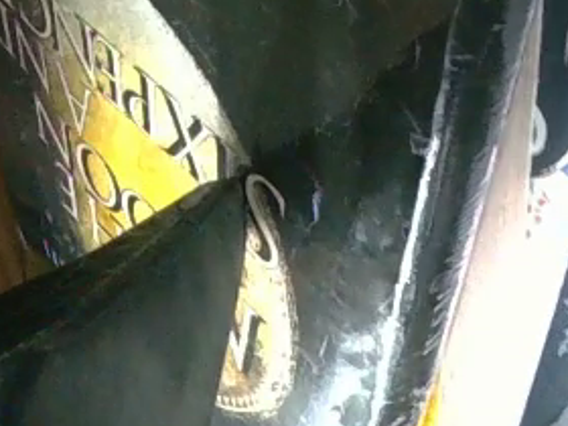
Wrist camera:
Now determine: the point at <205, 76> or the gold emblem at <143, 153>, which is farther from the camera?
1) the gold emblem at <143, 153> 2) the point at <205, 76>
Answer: 1)
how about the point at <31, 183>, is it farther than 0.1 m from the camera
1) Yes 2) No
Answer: 1)
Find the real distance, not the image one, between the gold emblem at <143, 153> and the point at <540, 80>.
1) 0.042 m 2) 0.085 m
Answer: 2)
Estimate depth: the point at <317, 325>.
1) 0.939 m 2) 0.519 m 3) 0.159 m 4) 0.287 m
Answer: 3)
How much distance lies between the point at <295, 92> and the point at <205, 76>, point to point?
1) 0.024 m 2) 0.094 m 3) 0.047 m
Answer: 1)
